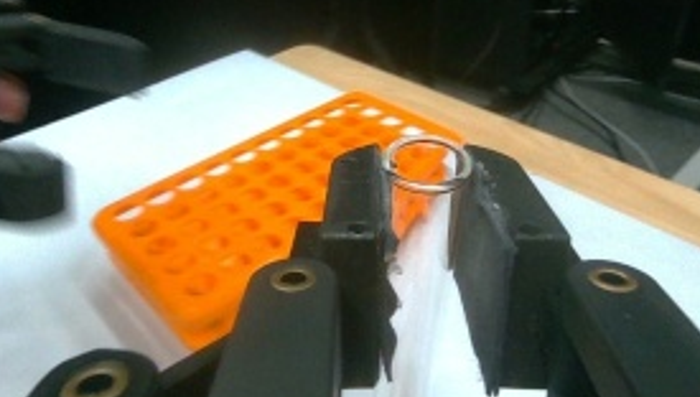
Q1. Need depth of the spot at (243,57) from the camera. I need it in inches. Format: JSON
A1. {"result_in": 26.1}

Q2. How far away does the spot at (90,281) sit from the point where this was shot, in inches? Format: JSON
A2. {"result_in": 15.0}

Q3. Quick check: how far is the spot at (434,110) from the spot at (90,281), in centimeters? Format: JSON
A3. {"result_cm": 35.9}

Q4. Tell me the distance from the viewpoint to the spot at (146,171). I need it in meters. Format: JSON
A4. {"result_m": 0.482}

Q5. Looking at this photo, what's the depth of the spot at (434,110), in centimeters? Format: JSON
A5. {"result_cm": 57.5}

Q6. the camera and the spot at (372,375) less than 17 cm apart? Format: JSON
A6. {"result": true}

